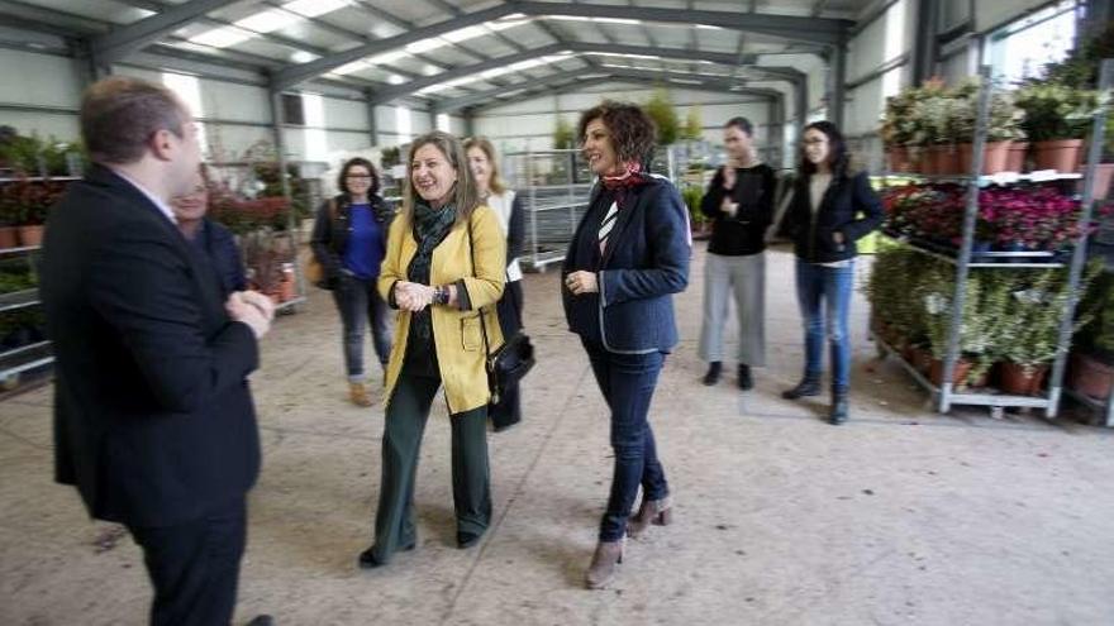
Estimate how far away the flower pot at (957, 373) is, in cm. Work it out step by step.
Edges: (927, 372), (970, 370)
Physical size ≈ 23.1 cm
Apparent size = √((970 - 927)² + (372 - 370)²) = 43 px
Focal length ≈ 630 px
Depth = focal length · physical size / apparent size = 630 · 23.1 / 43 = 338.4 cm
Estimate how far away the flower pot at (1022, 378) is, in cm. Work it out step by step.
Edges: (998, 378), (1045, 378)
Physical size ≈ 24.5 cm
Apparent size = 1045 - 998 = 47 px
Depth = focal length · physical size / apparent size = 630 · 24.5 / 47 = 328.4 cm
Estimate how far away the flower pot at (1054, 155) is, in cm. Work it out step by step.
Edges: (1033, 153), (1081, 153)
Physical size ≈ 22.6 cm
Apparent size = 1081 - 1033 = 48 px
Depth = focal length · physical size / apparent size = 630 · 22.6 / 48 = 296.6 cm
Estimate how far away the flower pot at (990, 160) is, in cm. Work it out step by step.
Edges: (957, 150), (1011, 145)
Physical size ≈ 25.6 cm
Apparent size = √((1011 - 957)² + (150 - 145)²) = 54 px
Depth = focal length · physical size / apparent size = 630 · 25.6 / 54 = 298.7 cm
